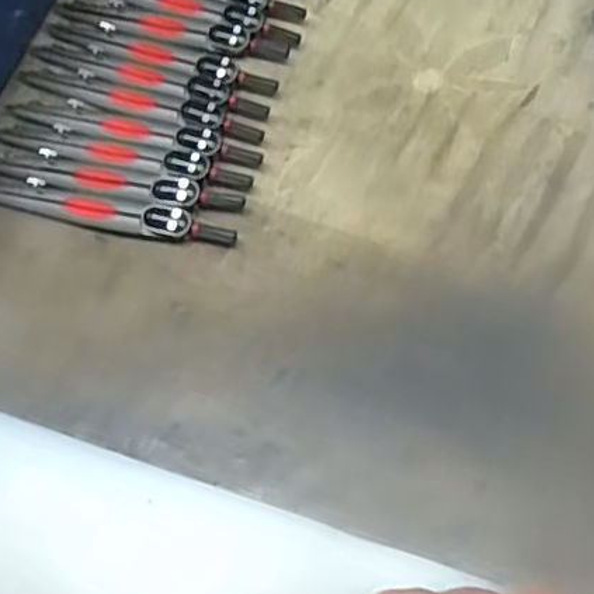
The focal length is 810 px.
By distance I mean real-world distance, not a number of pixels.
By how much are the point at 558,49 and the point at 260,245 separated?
19.2 cm

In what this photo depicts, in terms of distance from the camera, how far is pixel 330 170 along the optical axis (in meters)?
0.39

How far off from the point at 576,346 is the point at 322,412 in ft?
0.37

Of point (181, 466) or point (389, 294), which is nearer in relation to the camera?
point (181, 466)

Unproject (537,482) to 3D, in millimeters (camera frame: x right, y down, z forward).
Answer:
(96, 74, 321)

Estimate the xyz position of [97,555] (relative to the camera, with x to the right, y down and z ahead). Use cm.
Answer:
(-7.4, 9.6, 30.9)

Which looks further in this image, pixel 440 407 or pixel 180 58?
pixel 180 58

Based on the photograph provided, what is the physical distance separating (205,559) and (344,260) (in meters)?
0.14

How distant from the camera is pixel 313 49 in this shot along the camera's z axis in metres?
0.42

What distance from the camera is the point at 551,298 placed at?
35.5cm

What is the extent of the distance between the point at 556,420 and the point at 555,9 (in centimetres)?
23.1

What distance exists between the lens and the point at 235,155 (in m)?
0.39

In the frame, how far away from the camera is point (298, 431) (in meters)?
0.33

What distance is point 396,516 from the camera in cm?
31.6

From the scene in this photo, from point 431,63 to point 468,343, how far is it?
15.8 cm

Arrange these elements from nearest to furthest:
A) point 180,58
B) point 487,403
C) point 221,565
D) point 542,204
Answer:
1. point 221,565
2. point 487,403
3. point 542,204
4. point 180,58

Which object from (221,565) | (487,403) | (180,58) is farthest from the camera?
(180,58)

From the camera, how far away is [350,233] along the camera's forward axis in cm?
37.6

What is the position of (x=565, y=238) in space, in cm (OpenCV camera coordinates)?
(12.4, -2.7, 36.7)

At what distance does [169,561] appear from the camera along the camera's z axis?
30.7 cm

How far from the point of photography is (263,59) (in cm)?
41.5

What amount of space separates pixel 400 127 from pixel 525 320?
0.12 metres

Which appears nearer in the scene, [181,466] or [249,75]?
[181,466]
